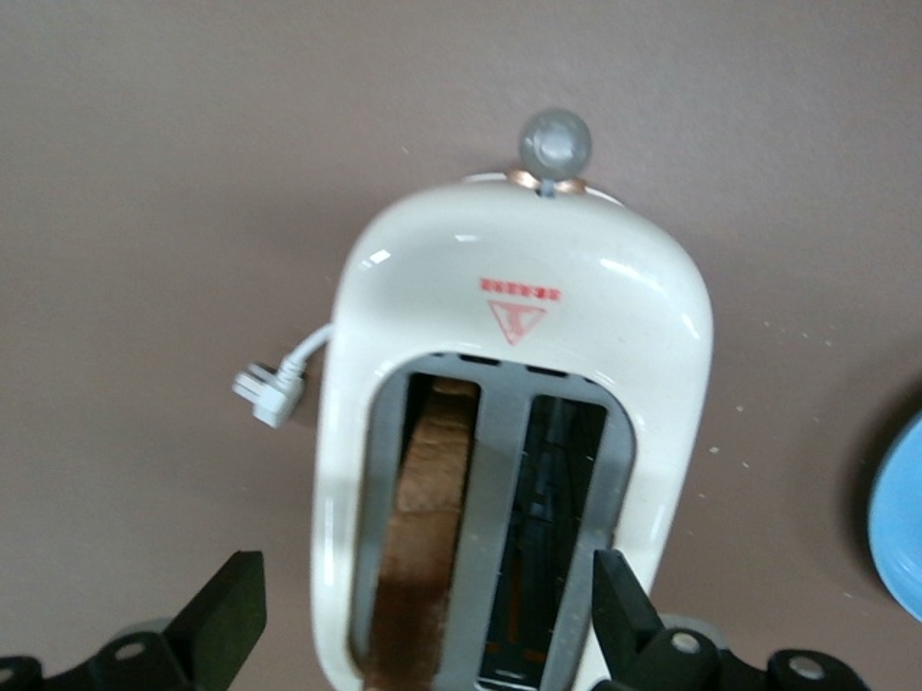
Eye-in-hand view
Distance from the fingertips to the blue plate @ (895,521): thirty-one centimetres.
